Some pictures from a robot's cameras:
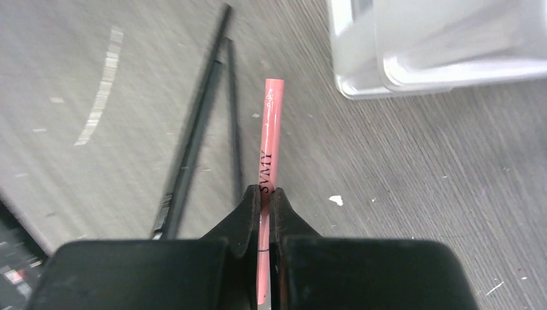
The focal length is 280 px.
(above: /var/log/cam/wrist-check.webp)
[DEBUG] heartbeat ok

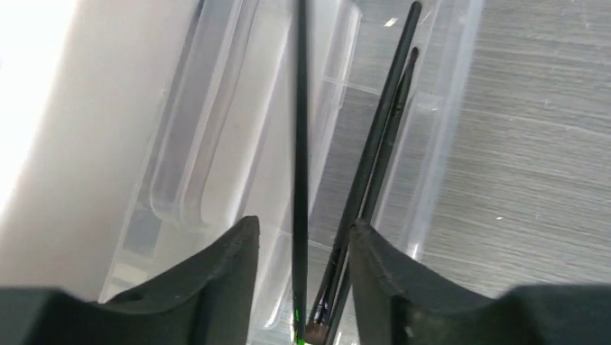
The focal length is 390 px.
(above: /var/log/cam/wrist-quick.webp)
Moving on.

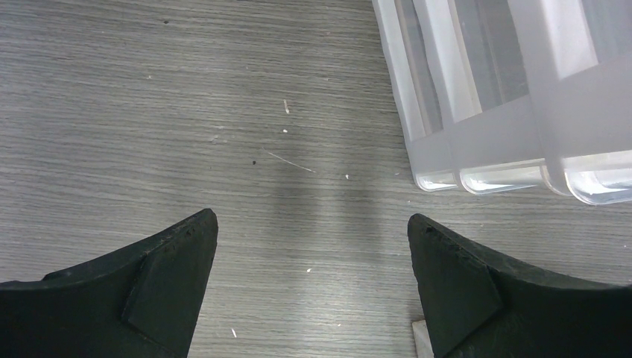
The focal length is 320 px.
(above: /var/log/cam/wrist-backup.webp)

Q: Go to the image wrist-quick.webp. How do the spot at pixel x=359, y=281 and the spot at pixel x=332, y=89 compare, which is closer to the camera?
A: the spot at pixel x=359, y=281
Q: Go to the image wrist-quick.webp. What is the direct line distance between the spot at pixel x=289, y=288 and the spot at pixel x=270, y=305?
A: about 18 millimetres
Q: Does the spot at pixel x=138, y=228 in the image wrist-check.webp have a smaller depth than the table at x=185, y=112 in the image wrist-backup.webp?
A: yes
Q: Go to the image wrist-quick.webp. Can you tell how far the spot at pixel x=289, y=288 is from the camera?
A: about 265 millimetres
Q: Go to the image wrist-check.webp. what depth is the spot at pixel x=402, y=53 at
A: about 114 millimetres
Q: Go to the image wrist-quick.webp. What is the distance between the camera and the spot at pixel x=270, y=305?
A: about 266 millimetres
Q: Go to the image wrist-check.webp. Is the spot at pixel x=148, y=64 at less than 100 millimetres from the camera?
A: no
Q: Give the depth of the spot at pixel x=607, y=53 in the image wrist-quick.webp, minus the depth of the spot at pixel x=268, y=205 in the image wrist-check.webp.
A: 124 millimetres
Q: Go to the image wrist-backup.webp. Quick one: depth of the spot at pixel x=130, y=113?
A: about 228 millimetres
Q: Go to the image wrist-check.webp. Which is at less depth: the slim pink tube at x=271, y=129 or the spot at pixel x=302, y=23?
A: the slim pink tube at x=271, y=129
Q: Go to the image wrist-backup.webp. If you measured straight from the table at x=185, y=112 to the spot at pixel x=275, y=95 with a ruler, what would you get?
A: about 65 millimetres
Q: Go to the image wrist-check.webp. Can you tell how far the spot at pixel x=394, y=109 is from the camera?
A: about 193 millimetres
